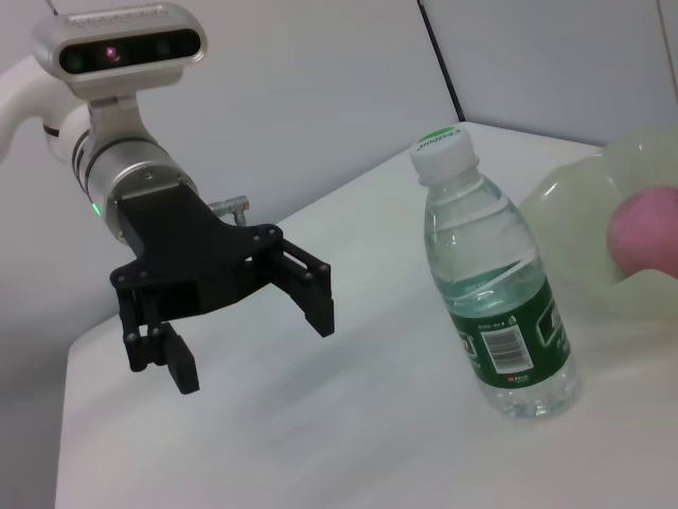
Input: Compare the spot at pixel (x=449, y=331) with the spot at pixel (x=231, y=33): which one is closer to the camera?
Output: The spot at pixel (x=449, y=331).
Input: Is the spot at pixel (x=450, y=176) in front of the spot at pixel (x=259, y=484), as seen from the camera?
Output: Yep.
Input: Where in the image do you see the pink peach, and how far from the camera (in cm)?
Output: (x=646, y=227), 41.6 cm
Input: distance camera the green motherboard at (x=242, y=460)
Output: Not in view.
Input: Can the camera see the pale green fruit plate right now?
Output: Yep.
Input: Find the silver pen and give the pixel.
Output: Silver pen not visible.
